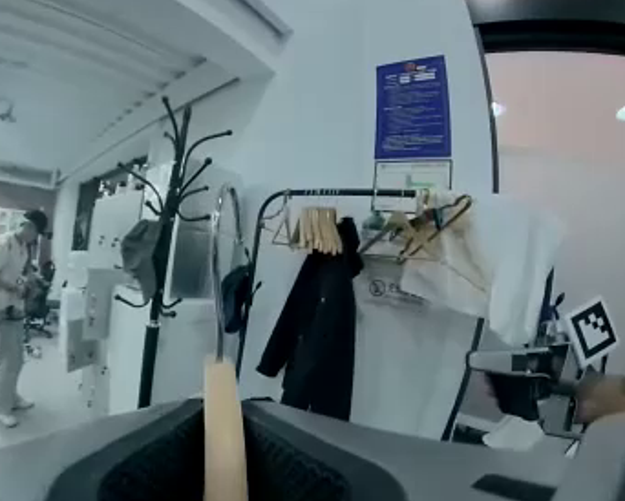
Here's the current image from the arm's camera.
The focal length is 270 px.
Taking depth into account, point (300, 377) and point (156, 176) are 4 feet apart.
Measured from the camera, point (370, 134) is 4 feet away.
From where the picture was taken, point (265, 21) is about 5 feet away.
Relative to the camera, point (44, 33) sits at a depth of 3 feet.
